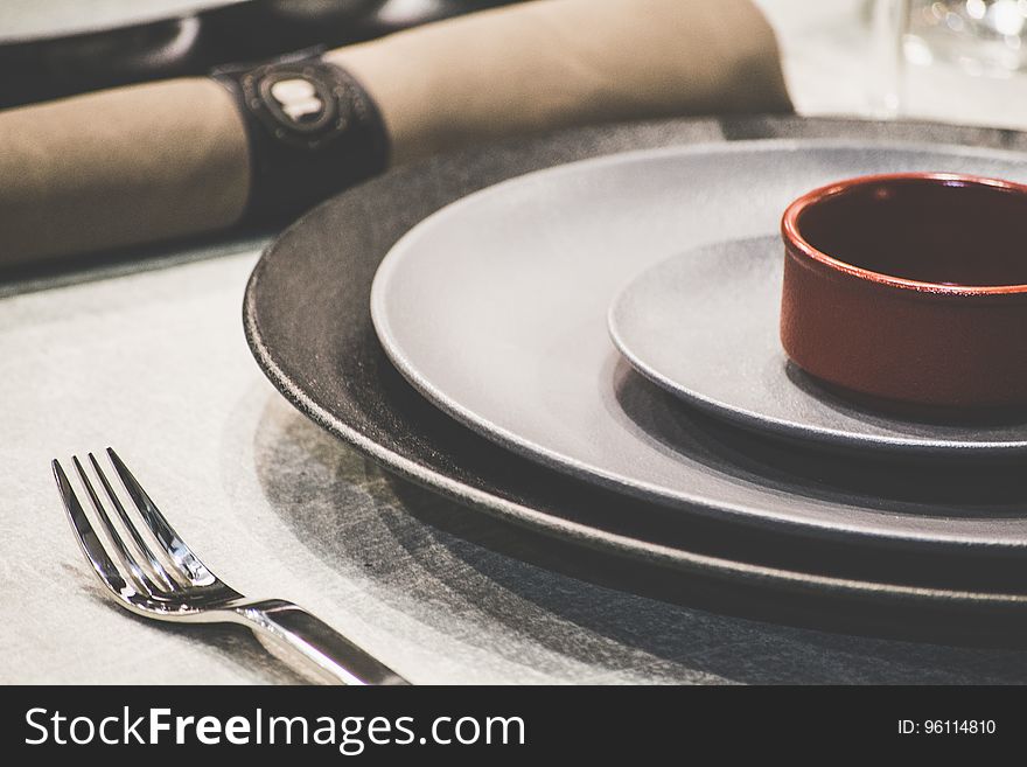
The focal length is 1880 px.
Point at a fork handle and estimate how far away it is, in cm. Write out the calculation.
Location: (313, 646)
Opposite edges: (238, 606), (409, 683)
Size in the image = sqrt((409 - 238)^2 + (683 - 606)^2) = 188 px
Physical size: about 4.0 cm
Distance from the camera = focal length * physical size / size in the image = 1880 * 4.0 / 188 = 40.0 cm
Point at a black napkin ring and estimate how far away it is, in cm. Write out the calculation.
Location: (304, 132)
Opposite edges: (271, 62), (334, 193)
Size in the image = sqrt((334 - 271)^2 + (193 - 62)^2) = 145 px
Physical size: about 5.0 cm
Distance from the camera = focal length * physical size / size in the image = 1880 * 5.0 / 145 = 64.8 cm
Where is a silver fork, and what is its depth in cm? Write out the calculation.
Location: (200, 584)
Opposite edges: (53, 465), (406, 682)
Size in the image = sqrt((406 - 53)^2 + (682 - 465)^2) = 414 px
Physical size: about 9.3 cm
Distance from the camera = focal length * physical size / size in the image = 1880 * 9.3 / 414 = 42.2 cm
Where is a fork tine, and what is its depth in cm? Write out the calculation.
Location: (90, 537)
Opposite edges: (50, 464), (126, 599)
Size in the image = sqrt((126 - 50)^2 + (599 - 464)^2) = 155 px
Physical size: about 3.6 cm
Distance from the camera = focal length * physical size / size in the image = 1880 * 3.6 / 155 = 43.7 cm
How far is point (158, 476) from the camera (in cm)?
48.9
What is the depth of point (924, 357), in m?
0.435
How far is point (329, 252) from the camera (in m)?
0.530
